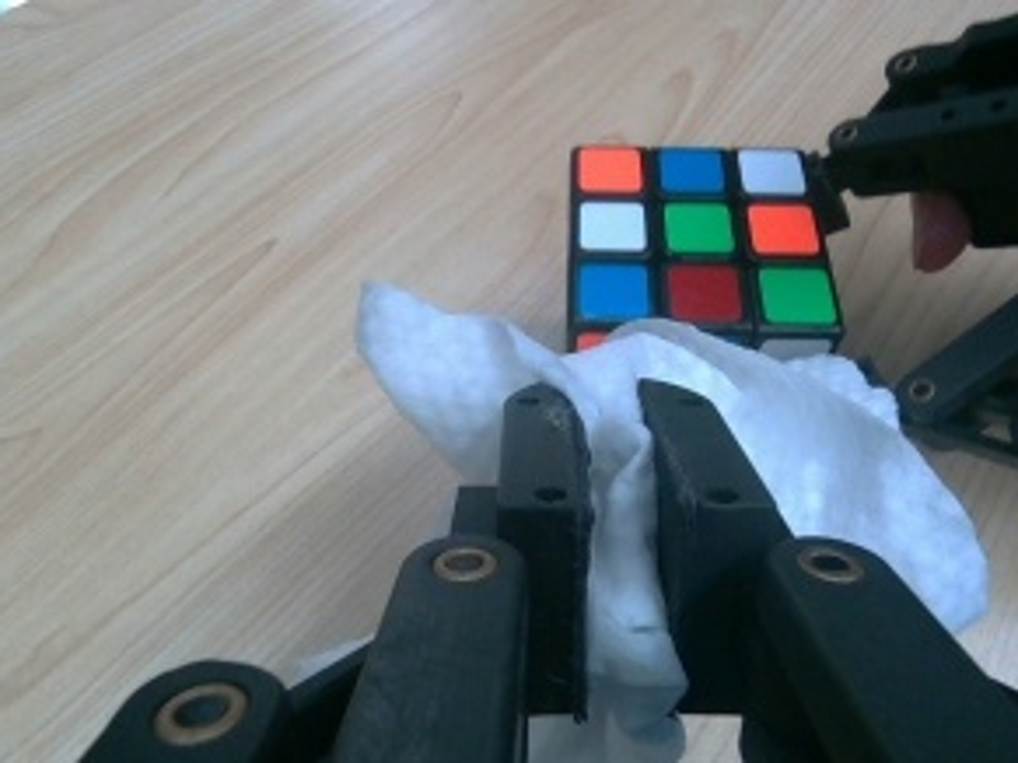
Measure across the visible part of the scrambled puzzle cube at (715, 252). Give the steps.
Real span ≈ 5.8 cm
Endpoints: (571, 252), (823, 252)
Apparent span = 823 − 571 = 252 px
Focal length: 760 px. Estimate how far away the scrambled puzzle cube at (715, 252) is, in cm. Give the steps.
Distance = focal length × real span ÷ apparent span = 760 × 5.8 ÷ 252 = 17.5 cm
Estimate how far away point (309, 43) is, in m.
0.311
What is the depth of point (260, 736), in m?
0.054
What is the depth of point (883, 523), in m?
0.093
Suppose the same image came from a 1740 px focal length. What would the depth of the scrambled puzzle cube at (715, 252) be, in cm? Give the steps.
Distance = focal length × real span ÷ apparent span = 1740 × 5.8 ÷ 252 = 40.0 cm
